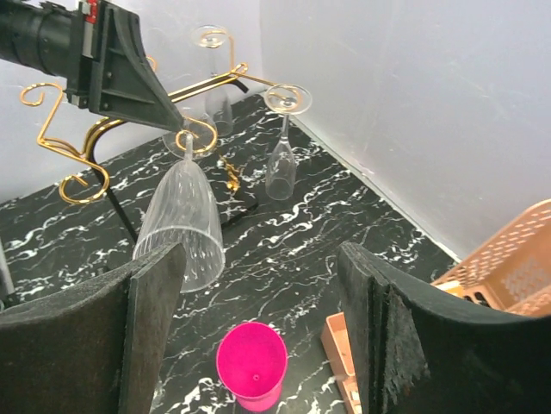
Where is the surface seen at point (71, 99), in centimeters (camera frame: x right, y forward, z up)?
(-18.9, 31.0, 10.2)

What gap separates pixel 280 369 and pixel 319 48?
64.2 cm

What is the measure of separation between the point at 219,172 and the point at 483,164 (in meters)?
0.514

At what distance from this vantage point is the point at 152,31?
72.0 cm

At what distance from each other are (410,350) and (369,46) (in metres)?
0.664

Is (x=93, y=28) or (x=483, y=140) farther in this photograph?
(x=483, y=140)

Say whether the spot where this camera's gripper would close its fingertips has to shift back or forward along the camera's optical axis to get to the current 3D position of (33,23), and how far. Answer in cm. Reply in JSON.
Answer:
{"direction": "forward", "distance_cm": 15.0}

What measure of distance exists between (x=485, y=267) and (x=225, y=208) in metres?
0.478

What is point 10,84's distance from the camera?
2.086ft

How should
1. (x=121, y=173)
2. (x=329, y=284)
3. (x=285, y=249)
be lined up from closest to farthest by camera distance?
(x=329, y=284) → (x=285, y=249) → (x=121, y=173)

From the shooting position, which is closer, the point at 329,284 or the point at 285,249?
the point at 329,284

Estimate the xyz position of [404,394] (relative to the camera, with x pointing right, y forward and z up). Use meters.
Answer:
(0.031, 0.081, -0.044)

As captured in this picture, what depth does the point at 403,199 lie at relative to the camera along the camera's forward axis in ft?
2.384

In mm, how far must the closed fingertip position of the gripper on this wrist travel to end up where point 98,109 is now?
268

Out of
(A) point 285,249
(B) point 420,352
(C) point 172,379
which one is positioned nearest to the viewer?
(B) point 420,352

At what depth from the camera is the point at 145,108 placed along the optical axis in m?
0.342

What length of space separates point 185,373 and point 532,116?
0.634 meters

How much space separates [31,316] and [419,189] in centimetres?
70.7

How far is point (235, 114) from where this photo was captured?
915mm

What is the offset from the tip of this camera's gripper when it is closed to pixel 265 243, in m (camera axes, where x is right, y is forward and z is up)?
(-0.013, 0.524, -0.049)

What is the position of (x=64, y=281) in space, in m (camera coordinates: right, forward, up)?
(-0.395, 0.624, -0.133)

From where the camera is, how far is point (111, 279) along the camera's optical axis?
0.096 m

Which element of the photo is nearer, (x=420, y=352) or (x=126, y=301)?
(x=420, y=352)

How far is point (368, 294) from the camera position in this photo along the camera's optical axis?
10.7 centimetres

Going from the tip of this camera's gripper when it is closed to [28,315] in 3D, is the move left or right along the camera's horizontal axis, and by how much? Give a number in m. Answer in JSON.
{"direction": "left", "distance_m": 0.042}

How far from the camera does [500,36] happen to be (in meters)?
0.454

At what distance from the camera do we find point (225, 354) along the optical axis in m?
0.418
